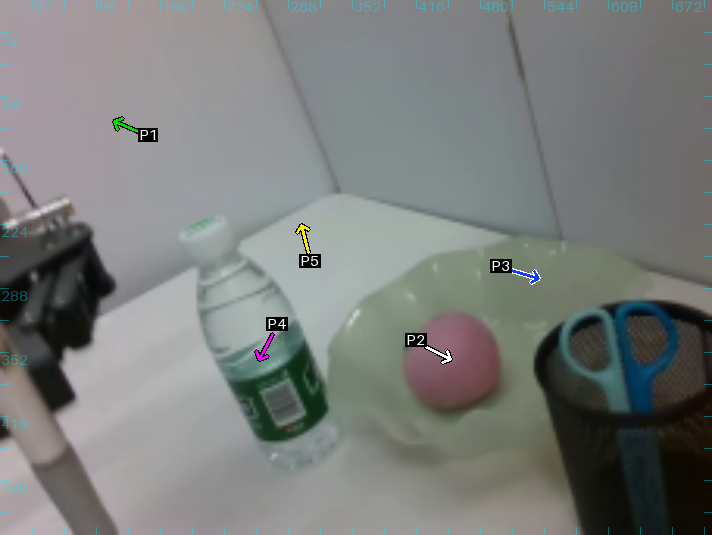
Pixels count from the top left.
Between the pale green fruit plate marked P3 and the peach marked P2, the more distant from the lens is the pale green fruit plate.
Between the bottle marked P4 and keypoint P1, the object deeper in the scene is keypoint P1.
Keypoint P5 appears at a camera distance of 892 millimeters.
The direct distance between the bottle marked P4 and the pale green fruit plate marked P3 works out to 222 millimeters.
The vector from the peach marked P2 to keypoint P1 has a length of 563 millimeters.
